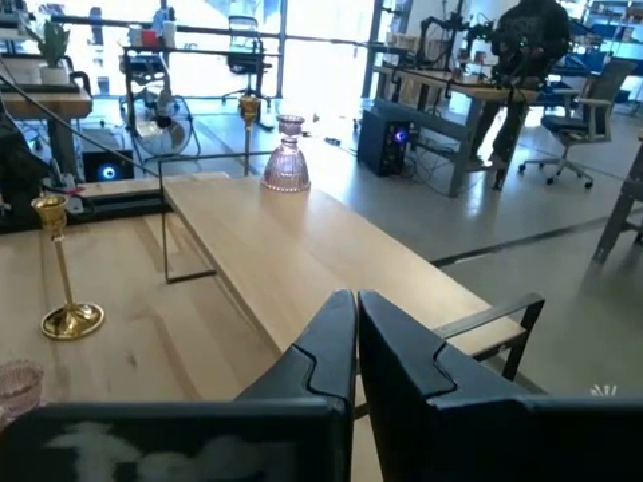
What's the distance to the spot at pixel (x=47, y=173) from the camera position? No need to be exact. Tell me briefly.
Depth: 2 feet.
depth from camera for the spot at pixel (x=55, y=55)
No need to be exact. Answer in a sentence.
The depth is 5 feet.
At what distance from the camera does the spot at pixel (x=43, y=32) appear? No need to be exact. Answer in a sentence.
It's roughly 5 feet from the lens.
Is it the spot at pixel (x=4, y=335) or the spot at pixel (x=523, y=288) that's closer to the camera? Tell me briefly.
Looks like the spot at pixel (x=4, y=335).
Quick one: the spot at pixel (x=591, y=137) nearer the lens than the spot at pixel (x=295, y=79)?
Yes
Distance of the spot at pixel (x=523, y=288) relative to the spot at pixel (x=47, y=173)? No need to be exact. Tell me briefly.
~8 feet
